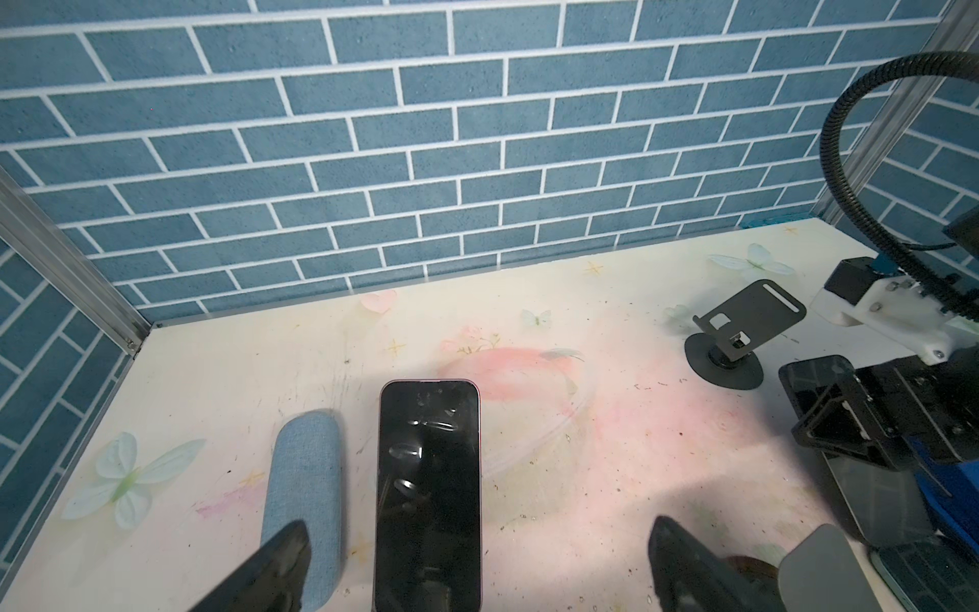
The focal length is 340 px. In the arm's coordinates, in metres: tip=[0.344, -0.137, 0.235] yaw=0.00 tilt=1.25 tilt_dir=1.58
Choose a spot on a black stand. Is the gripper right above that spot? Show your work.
Black stand: at (759, 311)
Where the gripper would land: below the image
Offset right in the image ≈ 0.292 m
Offset up in the image ≈ 0.231 m
Image right, in the arm's axes = (cos(yaw), sin(yaw)) = (cos(0.00), sin(0.00)) = (1.000, 0.000)
Image up, in the arm's axes = (-sin(yaw), cos(yaw)) = (0.000, 1.000)
Move = offset right × image right + offset up × image up = 0.292 × (1.000, 0.000) + 0.231 × (0.000, 1.000) = (0.292, 0.231) m
New position = tip + move = (0.344, -0.137) + (0.292, 0.231) = (0.636, 0.094) m
Length of the move = √(0.292² + 0.231²) = 0.372 m
Lined up (within 0.02 m)? 0.372 ≥ 0.02, so no
